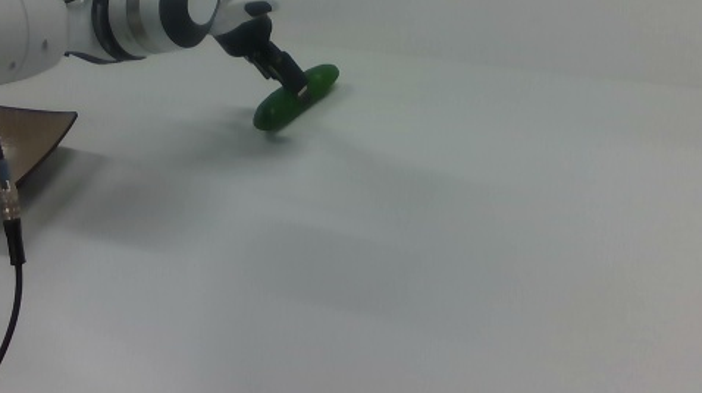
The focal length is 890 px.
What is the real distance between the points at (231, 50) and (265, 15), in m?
0.06
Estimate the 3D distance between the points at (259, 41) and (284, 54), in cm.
3.7
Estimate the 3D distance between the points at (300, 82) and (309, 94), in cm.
4.2
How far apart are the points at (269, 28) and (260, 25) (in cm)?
1.9
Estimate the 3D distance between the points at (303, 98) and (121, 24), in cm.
30.2
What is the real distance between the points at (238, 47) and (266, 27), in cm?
4.5
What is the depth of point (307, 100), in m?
1.22
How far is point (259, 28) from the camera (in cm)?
114.4
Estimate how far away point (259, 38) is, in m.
1.15
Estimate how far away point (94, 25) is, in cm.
102.4
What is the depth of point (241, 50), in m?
1.15
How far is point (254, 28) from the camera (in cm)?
113.9
